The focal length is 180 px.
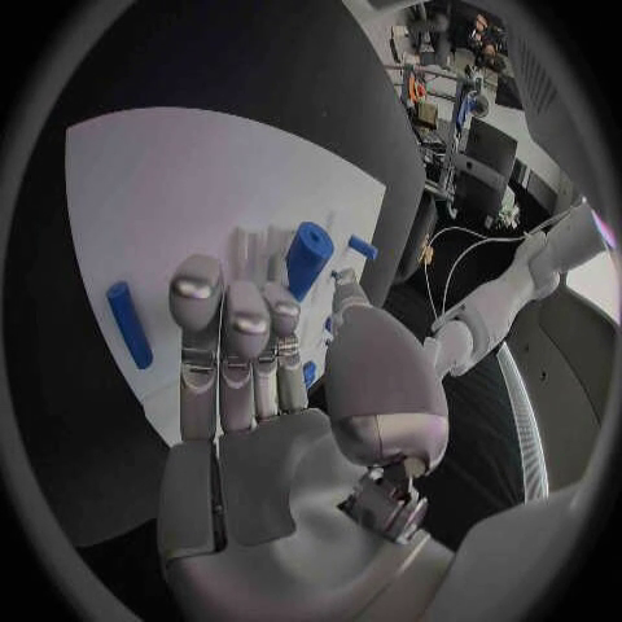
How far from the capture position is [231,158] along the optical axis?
90 mm

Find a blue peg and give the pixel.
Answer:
(127, 325)

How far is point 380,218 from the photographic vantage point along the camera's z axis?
30.0 cm

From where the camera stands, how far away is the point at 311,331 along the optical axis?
0.906 feet

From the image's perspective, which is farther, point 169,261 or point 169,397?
point 169,397

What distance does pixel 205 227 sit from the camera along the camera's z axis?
10.0cm

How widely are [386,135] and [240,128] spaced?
236mm

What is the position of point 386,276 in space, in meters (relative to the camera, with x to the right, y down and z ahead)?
(0.264, -0.087, 0.527)

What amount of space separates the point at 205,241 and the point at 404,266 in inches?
57.81

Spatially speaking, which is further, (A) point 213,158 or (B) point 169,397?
(B) point 169,397

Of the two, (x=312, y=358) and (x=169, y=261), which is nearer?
(x=169, y=261)

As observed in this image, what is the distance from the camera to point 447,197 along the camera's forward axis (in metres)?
0.767

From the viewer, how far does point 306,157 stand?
0.128 m

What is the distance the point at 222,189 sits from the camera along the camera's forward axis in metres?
0.097

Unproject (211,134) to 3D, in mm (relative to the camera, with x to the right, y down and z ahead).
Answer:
(-56, -84, 75)

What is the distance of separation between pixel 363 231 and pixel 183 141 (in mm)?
256

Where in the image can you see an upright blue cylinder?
(307, 257)

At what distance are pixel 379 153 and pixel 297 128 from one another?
16.3 centimetres

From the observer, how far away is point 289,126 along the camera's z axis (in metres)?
0.107
